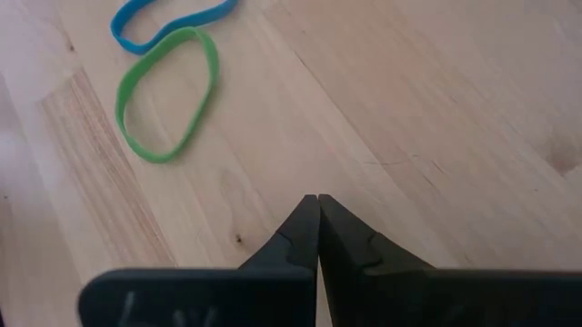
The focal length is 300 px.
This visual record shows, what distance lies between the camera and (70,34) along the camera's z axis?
16.5 cm

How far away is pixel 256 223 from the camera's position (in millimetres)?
119

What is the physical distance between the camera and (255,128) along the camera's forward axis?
0.128m

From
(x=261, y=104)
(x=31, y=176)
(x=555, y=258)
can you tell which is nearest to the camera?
(x=555, y=258)

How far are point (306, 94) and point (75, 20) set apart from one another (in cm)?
14.6

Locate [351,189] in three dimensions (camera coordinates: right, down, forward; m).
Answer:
(0.023, 0.010, 0.114)

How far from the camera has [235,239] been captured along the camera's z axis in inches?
4.72

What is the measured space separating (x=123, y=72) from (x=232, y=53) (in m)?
0.060

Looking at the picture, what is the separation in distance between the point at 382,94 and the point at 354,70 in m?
0.016

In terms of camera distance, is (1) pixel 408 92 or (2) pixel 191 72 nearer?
(1) pixel 408 92

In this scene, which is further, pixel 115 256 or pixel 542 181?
pixel 115 256

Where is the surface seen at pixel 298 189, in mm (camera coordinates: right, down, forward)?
(3, 10, 118)

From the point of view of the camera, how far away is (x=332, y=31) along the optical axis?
0.129m

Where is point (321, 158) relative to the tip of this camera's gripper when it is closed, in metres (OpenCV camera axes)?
(0.002, -0.021, 0.010)

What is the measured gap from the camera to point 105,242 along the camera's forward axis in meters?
0.133

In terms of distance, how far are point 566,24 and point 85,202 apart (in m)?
0.214

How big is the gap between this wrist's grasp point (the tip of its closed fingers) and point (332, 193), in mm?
11

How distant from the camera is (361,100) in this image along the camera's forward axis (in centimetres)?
12.0

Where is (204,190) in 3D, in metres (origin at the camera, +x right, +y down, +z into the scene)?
(-0.037, 0.011, 0.127)

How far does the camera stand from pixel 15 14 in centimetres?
17.9

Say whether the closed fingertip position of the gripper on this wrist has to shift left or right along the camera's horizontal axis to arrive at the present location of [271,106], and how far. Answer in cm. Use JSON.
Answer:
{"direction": "left", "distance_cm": 1.9}

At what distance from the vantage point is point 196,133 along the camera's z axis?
0.134 m

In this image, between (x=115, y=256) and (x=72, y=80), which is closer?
(x=115, y=256)

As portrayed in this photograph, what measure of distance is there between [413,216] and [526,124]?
5.2 cm

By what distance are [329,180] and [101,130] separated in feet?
0.381

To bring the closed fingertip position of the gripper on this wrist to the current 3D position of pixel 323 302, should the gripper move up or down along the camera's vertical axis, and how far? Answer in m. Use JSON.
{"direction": "down", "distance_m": 0.032}

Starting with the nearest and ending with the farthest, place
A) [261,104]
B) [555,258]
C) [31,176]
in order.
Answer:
[555,258] → [261,104] → [31,176]
